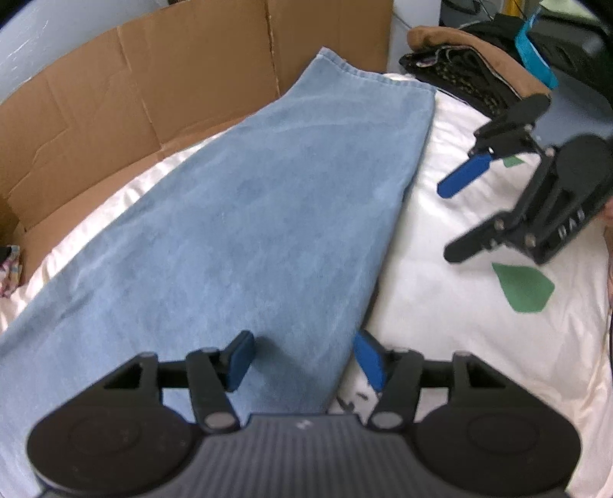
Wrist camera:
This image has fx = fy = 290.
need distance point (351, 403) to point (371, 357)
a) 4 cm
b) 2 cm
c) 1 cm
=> a
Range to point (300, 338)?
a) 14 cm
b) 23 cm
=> a
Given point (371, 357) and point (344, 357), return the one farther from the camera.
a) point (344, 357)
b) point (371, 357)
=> a
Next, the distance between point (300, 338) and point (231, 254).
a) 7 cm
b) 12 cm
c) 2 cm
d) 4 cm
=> a
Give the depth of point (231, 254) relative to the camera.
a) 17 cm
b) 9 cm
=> a
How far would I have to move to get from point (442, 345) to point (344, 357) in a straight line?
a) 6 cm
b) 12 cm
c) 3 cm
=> a
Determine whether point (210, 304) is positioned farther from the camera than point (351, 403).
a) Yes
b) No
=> a
